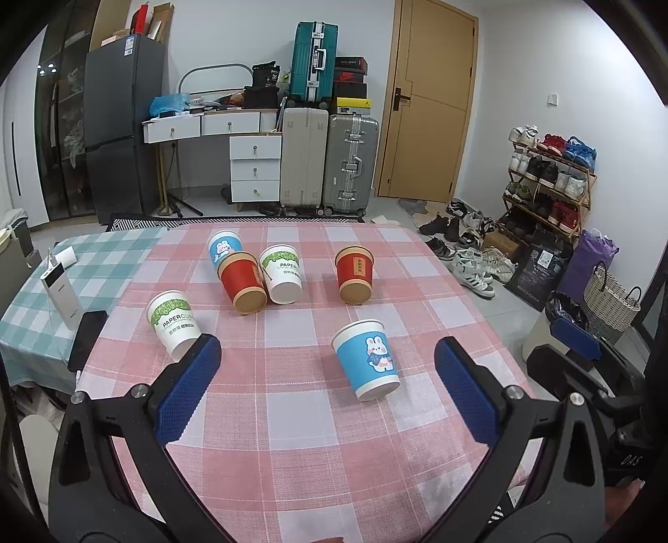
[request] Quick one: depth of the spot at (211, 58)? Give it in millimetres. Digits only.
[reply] 1433
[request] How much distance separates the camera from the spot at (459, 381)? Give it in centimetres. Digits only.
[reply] 8.5
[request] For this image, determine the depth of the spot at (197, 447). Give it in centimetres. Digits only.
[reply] 20.6
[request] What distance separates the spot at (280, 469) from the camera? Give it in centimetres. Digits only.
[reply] 20.5
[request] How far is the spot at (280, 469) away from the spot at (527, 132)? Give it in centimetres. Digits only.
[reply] 241.0
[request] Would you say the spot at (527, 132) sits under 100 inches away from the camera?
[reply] yes
